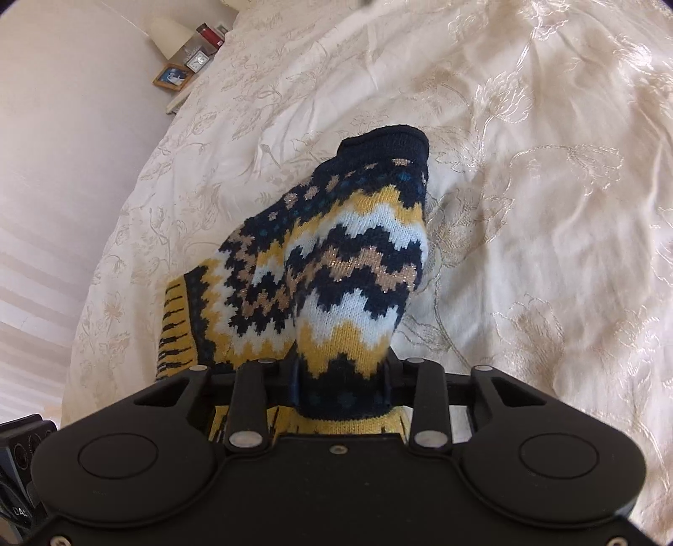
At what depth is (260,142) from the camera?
1.042ft

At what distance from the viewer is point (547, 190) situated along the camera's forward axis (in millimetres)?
155

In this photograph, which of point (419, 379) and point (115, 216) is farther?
point (115, 216)

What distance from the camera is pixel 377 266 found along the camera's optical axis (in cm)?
11.4

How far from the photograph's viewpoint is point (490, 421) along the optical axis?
0.062m

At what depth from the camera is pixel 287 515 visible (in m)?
0.038

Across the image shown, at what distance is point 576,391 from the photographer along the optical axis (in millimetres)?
115

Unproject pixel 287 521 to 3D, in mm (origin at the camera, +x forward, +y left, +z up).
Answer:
(37, 8, -38)

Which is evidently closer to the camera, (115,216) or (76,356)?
(76,356)

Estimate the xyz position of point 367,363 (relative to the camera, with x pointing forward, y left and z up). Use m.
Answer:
(0.106, -0.010, -0.030)

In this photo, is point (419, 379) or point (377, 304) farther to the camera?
point (377, 304)

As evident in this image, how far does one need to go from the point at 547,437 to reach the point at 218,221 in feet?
1.114

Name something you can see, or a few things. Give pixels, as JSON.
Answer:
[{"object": "plain navy ribbed collar", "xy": [385, 141]}]

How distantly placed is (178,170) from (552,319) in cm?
54.9

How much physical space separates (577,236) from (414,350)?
116mm

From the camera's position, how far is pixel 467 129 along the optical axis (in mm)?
197

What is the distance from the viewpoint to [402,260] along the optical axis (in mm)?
115

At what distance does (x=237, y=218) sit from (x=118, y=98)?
1558mm
